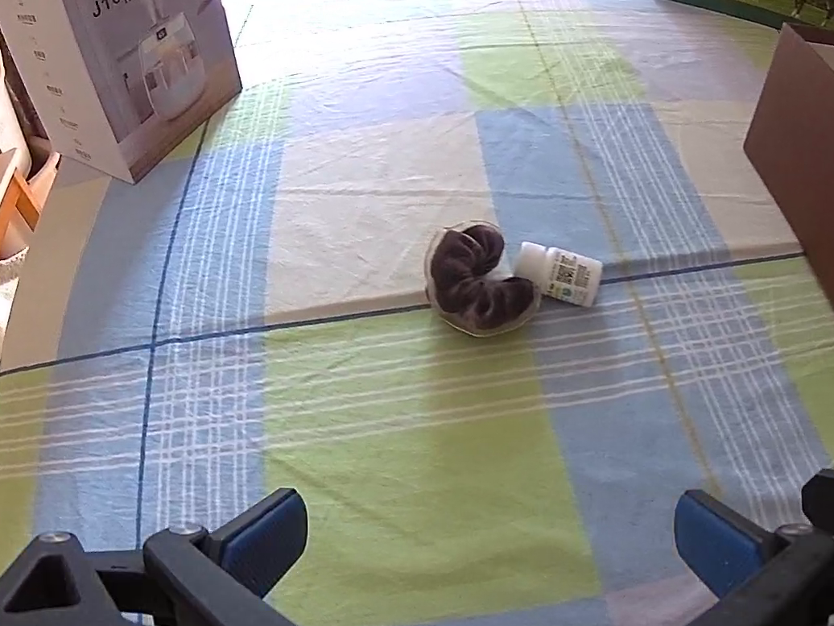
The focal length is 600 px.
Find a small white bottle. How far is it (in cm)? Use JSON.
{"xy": [560, 272], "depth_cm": 31.6}
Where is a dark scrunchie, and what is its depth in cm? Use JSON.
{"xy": [475, 289], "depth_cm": 29.7}
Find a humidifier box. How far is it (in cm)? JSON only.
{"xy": [116, 39], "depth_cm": 29.5}
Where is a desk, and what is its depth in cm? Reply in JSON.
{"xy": [374, 417], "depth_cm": 29.1}
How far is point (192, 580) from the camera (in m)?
0.077
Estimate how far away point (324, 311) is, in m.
0.323
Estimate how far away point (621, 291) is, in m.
0.339
